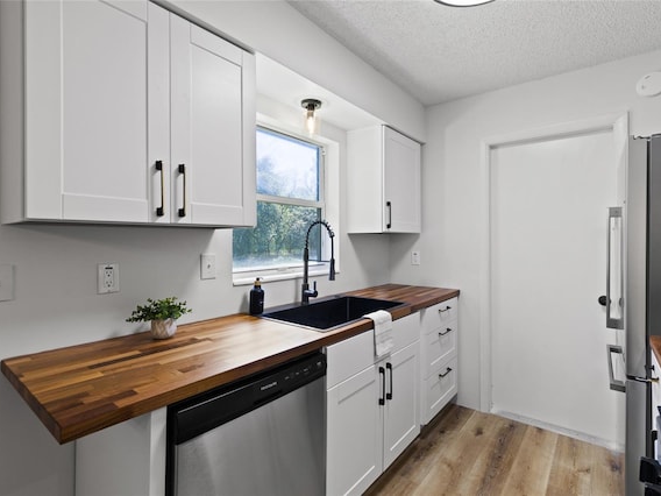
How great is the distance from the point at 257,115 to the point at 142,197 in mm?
1017

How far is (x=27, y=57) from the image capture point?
1.05 m

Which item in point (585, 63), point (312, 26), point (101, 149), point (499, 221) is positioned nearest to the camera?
point (101, 149)

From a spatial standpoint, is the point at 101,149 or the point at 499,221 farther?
the point at 499,221

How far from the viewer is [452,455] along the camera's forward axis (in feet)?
7.24

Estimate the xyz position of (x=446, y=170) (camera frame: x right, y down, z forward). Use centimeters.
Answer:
(96, -64, 297)

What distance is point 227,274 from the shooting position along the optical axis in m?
1.88

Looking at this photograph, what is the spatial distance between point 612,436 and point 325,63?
9.74 feet

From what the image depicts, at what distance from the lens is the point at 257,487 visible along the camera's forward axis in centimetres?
123

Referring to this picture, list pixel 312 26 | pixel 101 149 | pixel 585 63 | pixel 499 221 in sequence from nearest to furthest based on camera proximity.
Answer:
pixel 101 149, pixel 312 26, pixel 585 63, pixel 499 221

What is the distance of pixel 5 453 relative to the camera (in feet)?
3.99

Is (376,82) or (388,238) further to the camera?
(388,238)

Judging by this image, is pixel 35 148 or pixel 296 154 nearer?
pixel 35 148

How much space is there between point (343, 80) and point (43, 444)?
7.04 ft

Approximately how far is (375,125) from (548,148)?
4.16 ft

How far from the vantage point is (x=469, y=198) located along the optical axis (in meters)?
2.85

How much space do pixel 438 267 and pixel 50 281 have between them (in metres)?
2.52

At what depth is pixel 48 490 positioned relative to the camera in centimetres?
129

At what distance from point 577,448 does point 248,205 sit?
2520mm

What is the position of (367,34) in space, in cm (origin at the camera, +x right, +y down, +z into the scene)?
(21, -121, 206)

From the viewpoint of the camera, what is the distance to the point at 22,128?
1071mm

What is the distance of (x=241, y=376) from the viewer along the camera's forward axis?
3.83 ft

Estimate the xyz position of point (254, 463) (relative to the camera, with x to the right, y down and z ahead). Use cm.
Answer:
(-25, 72, 122)
